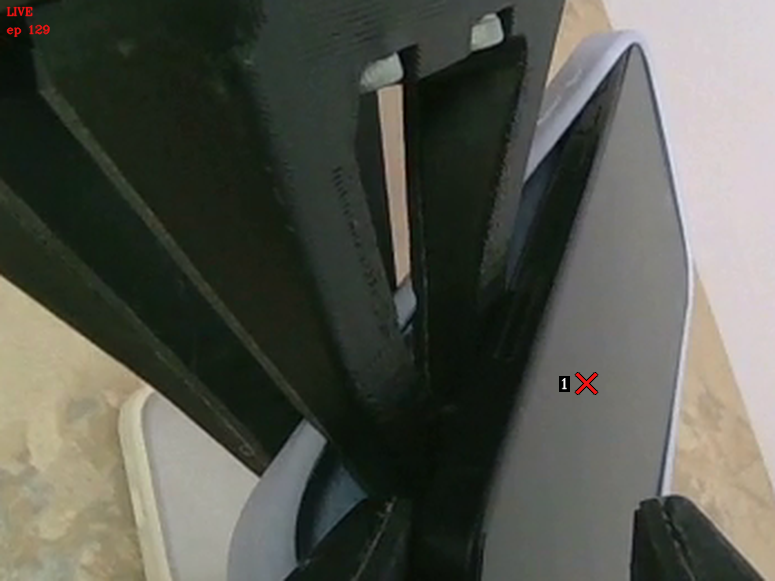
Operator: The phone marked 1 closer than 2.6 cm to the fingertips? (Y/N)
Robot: N
